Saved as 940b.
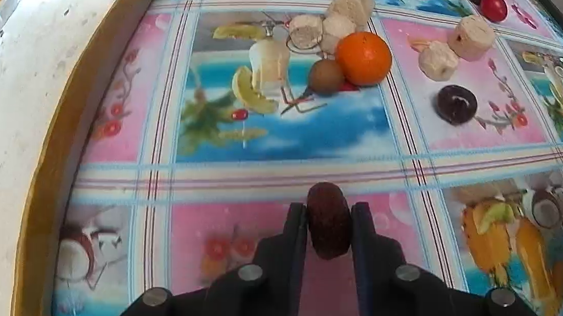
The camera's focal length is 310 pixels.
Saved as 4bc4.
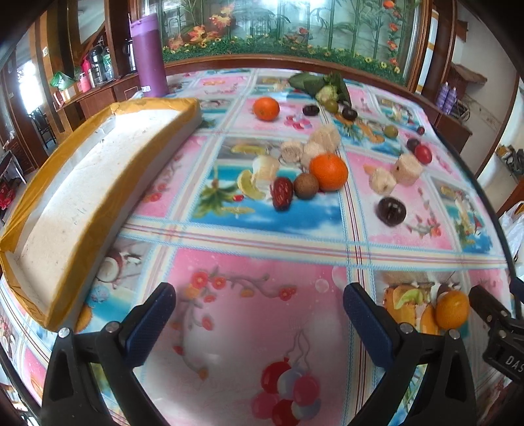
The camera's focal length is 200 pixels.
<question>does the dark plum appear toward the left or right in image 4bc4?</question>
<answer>Right.</answer>
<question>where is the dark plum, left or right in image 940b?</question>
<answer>Right.</answer>
